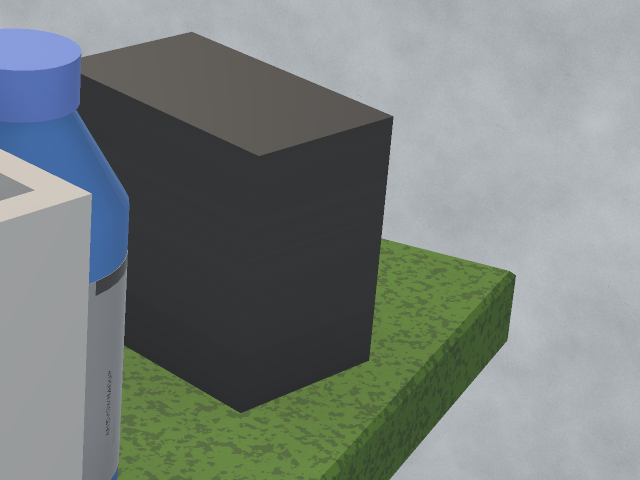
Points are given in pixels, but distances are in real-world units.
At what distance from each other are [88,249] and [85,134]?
65mm

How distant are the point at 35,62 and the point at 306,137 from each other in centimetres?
11.6

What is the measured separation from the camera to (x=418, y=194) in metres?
1.029

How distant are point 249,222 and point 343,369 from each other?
74 mm

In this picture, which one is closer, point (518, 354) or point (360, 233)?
point (360, 233)

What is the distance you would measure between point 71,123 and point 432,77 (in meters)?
0.534

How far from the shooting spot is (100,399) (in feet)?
1.654

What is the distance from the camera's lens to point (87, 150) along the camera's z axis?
0.487 metres

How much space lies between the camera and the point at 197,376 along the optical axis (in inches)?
23.58

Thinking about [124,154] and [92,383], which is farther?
[124,154]

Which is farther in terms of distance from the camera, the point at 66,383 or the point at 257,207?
the point at 257,207

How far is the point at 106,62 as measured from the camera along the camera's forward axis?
2.015 ft

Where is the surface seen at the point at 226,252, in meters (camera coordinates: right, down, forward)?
(-0.027, 0.004, 0.575)

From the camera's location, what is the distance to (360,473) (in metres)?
0.585

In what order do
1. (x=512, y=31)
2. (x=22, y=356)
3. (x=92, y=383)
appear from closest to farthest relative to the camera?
(x=22, y=356)
(x=92, y=383)
(x=512, y=31)

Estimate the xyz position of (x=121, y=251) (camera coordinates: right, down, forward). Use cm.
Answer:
(-4.9, 0.3, 49.6)

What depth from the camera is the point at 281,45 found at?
1.031 meters

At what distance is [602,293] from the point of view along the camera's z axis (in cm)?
100.6

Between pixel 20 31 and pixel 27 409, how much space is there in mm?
106

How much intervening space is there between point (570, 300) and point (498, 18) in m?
0.148

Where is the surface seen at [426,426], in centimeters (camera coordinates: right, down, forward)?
(3.4, 5.9, 63.7)

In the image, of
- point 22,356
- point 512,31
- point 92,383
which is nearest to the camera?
point 22,356

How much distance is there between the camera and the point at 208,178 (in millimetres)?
573
